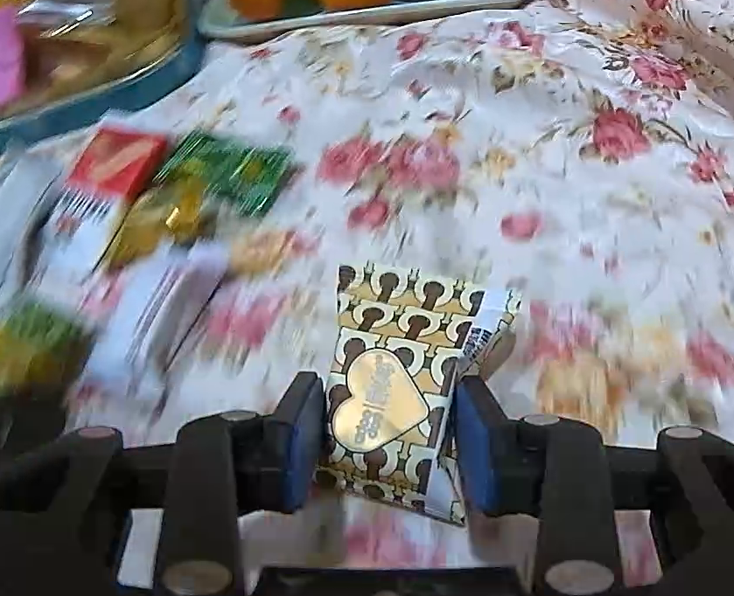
Please identify which of the brown-and-cream patterned packet near (408, 384) and the spot at pixel (7, 346) is nearest the camera. Answer: brown-and-cream patterned packet near (408, 384)
What is the distance between the camera and the spot at pixel (241, 125), in centimeters? A rough figure will do. Just the number. Answer: 29
depth of the spot at pixel (257, 39)
In centimeters, please. A rough figure will do. Just the number. Answer: 32
What's the depth to the spot at pixel (523, 159), in centimeters? A rough figure will do. Just the number. Answer: 24
